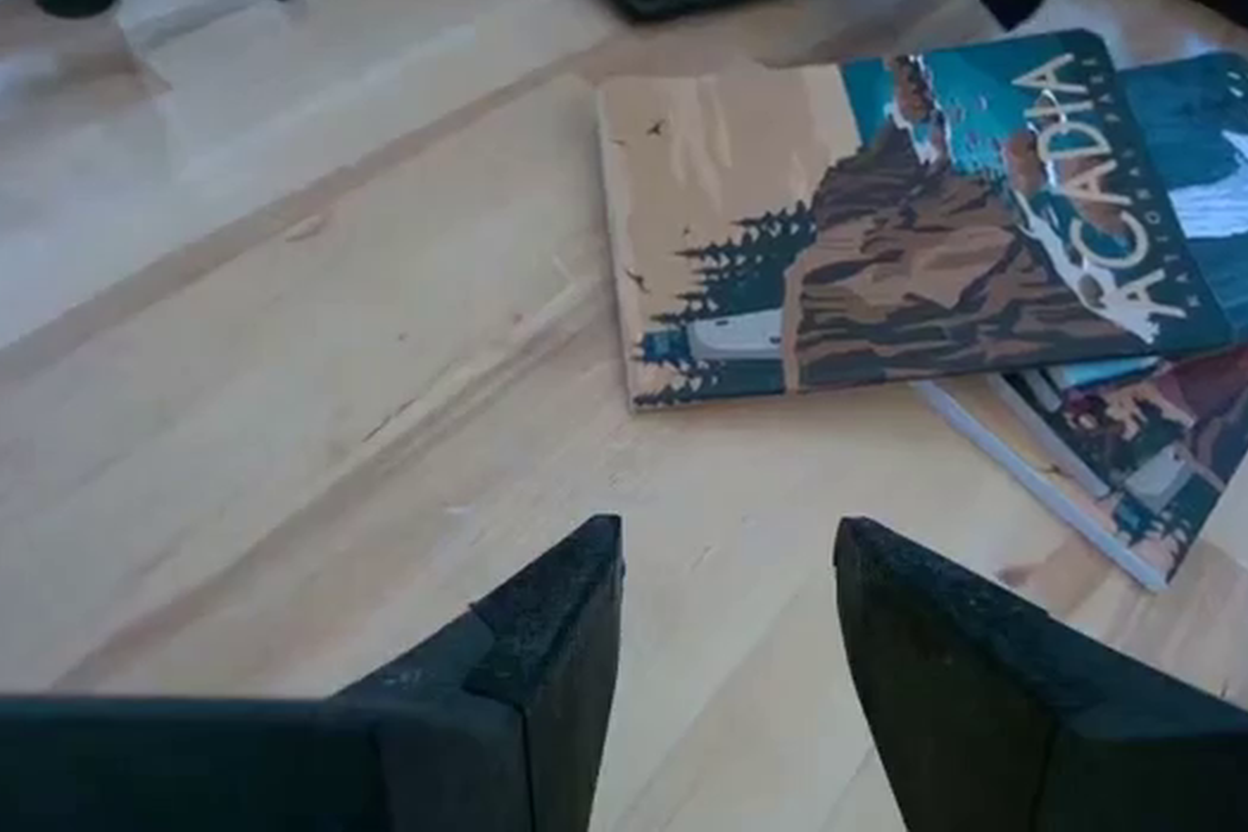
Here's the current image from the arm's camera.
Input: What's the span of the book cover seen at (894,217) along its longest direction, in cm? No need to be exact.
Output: Maybe 21 centimeters.
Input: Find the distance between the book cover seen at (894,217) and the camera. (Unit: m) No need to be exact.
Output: Around 0.30 meters.
